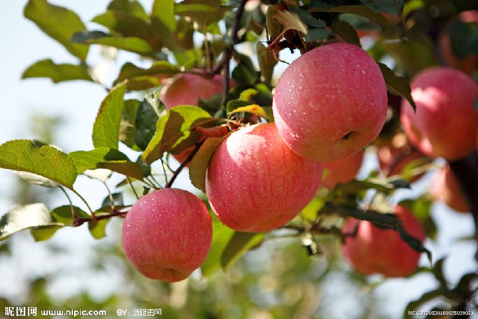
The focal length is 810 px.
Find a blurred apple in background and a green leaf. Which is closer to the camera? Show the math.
Blurred apple in background: pixel (382, 246), depth ≈ 85.2 cm
Green leaf: pixel (356, 12), depth ≈ 57.1 cm
Comparison: 57.1 < 85.2
Closer to the camera: green leaf
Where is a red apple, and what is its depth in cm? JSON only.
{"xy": [331, 102], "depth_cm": 52.1}
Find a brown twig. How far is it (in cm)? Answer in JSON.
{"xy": [97, 218], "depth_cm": 62.5}
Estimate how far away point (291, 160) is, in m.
0.562
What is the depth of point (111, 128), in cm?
62.7
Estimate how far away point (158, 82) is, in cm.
76.0
